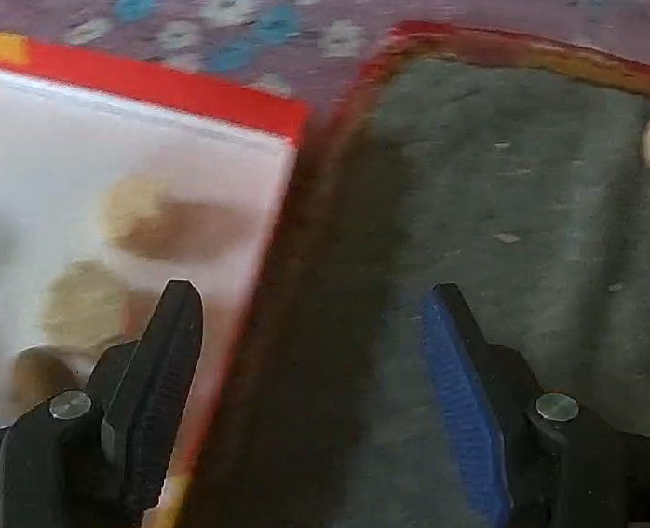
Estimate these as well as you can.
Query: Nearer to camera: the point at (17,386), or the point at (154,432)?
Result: the point at (154,432)
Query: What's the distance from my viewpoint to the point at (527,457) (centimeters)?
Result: 7.6 cm
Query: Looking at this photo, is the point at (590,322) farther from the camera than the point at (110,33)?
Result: no
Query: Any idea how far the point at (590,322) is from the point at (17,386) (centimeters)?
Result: 17.7 cm
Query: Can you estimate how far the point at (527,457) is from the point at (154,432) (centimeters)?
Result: 5.5 cm
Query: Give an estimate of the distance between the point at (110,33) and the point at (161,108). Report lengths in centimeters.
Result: 6.6 cm
